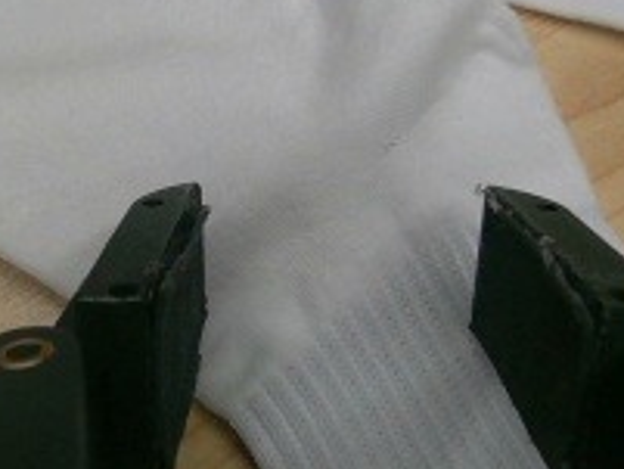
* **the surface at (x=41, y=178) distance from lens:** 4.0 inches
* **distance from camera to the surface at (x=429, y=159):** 4.3 inches
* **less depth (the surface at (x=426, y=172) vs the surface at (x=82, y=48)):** the surface at (x=426, y=172)
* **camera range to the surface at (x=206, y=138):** 4.5 inches
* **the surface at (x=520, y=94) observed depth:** 5.2 inches
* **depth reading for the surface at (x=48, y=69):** 5.0 inches
